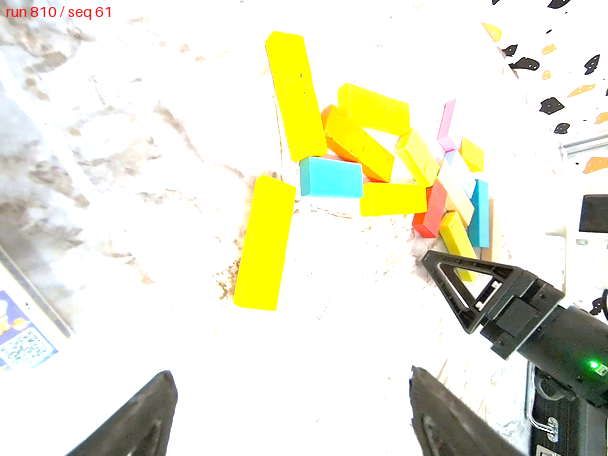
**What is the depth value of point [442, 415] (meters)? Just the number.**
0.073

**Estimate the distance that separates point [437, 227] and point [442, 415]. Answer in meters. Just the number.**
0.273

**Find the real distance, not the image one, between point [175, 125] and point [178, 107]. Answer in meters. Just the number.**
0.012

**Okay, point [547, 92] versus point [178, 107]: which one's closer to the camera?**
point [178, 107]

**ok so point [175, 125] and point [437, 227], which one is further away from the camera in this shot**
point [437, 227]

